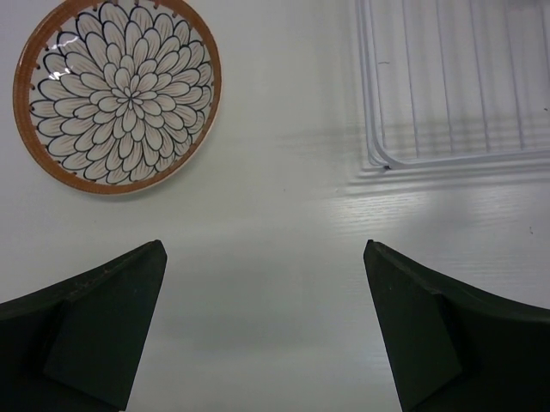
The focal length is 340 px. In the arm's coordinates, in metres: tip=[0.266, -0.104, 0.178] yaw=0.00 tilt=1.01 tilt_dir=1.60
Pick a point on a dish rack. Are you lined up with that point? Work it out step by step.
Dish rack: pixel (455, 70)
Spot straight below the gripper: (280, 250)
Offset right in the image: about 0.173 m
Offset up in the image: about 0.170 m
Image right, in the arm's axes = (cos(yaw), sin(yaw)) = (cos(0.00), sin(0.00)) = (1.000, 0.000)
Image up, in the arm's axes = (-sin(yaw), cos(yaw)) = (0.000, 1.000)
Move = offset right * image right + offset up * image up = 0.173 * (1.000, 0.000) + 0.170 * (0.000, 1.000) = (0.173, 0.170) m
New position = tip + move = (0.266, -0.104) + (0.173, 0.170) = (0.439, 0.066) m
Length of the move = sqrt(0.173^2 + 0.170^2) = 0.243 m
Lined up (within 0.02 m)? 0.243 >= 0.02, so no
